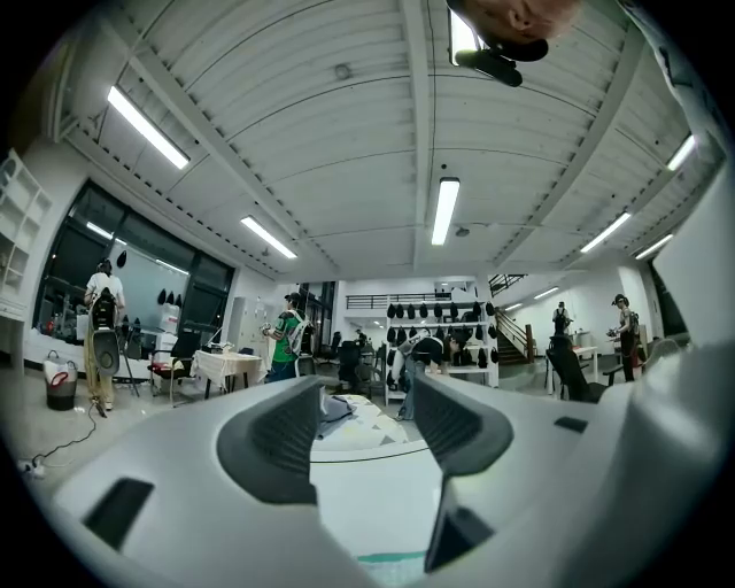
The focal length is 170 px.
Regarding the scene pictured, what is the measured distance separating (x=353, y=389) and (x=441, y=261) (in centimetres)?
325.0

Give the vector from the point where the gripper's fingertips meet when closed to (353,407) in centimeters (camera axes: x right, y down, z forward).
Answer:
(-10.0, 64.6, 83.2)

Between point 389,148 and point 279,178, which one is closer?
point 389,148

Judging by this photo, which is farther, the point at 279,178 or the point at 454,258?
the point at 454,258

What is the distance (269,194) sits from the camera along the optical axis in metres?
1.906

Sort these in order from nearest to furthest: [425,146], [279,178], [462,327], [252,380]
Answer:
[425,146] < [279,178] < [252,380] < [462,327]

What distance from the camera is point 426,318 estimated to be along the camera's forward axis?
300.6 cm

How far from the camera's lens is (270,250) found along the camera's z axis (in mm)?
3365

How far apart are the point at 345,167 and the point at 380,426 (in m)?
2.244

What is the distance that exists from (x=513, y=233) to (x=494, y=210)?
866mm

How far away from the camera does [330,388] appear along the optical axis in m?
3.146

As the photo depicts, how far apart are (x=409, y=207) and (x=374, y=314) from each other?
351.0 cm

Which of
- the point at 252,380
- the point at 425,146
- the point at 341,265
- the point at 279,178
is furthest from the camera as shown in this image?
the point at 341,265

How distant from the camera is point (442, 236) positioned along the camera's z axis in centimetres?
222.2

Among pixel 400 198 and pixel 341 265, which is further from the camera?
pixel 341 265

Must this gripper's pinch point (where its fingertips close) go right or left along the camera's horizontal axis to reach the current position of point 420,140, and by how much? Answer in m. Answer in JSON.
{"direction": "right", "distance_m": 0.449}

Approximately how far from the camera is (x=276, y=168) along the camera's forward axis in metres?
1.575

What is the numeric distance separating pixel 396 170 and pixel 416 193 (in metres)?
0.424

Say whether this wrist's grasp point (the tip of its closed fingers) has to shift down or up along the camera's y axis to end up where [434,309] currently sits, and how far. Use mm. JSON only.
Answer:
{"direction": "down", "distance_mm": 245}

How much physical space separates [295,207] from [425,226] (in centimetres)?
189.5

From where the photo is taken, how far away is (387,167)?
1.621 metres

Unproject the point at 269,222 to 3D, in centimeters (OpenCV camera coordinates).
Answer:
(-161.2, -115.3, 248.3)

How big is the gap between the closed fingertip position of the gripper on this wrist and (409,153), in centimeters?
201.5

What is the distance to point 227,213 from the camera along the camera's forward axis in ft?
7.125

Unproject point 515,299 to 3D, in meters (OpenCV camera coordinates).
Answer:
(5.195, 0.227, 5.050)

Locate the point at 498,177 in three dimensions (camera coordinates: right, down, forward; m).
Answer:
(1.527, -1.351, 1.510)

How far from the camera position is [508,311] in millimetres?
5924
